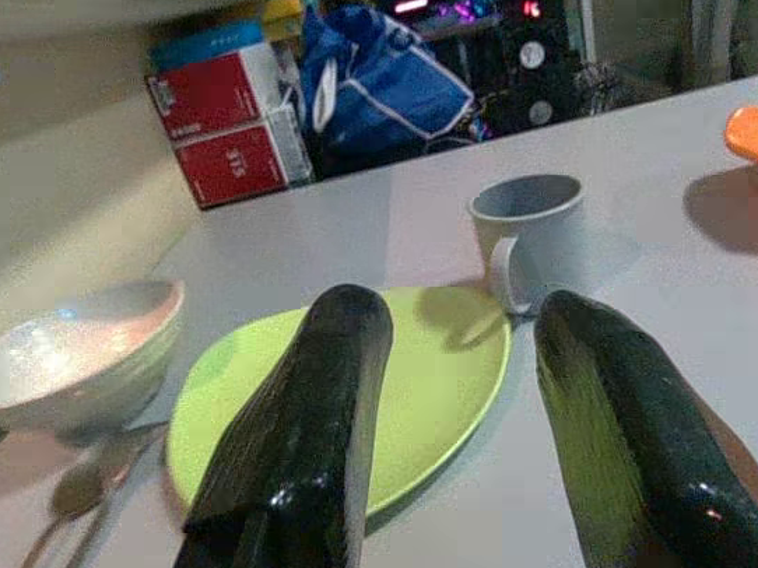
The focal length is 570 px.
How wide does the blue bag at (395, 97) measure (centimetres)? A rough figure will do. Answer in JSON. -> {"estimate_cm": 24}
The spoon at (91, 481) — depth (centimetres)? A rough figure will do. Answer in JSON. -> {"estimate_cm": 33}
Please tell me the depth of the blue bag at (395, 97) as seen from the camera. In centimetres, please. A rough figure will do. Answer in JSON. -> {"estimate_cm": 88}
